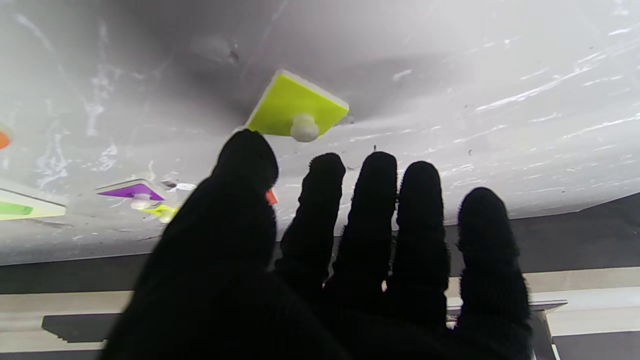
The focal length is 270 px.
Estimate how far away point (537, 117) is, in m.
0.16
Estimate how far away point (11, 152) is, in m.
0.14
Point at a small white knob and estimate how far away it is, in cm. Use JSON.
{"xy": [305, 131], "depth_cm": 12.8}
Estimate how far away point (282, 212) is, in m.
0.30
